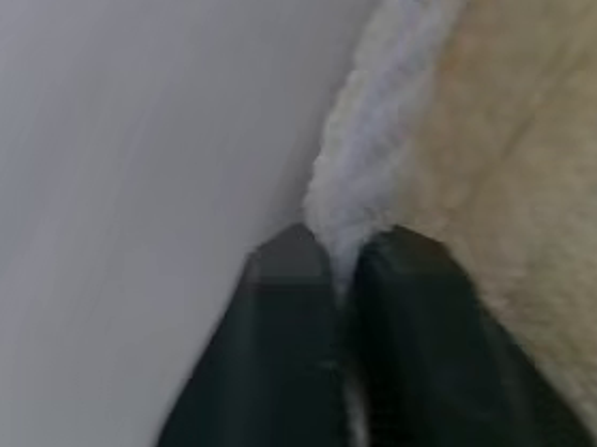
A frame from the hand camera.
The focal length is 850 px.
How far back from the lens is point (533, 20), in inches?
About 3.5 inches.
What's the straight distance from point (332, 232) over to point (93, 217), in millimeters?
About 78 millimeters.
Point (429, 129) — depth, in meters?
About 0.092 meters.
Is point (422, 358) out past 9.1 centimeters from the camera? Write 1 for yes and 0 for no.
0
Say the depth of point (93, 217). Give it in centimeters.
About 16.0 centimeters.
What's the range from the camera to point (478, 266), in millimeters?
About 91 millimeters.
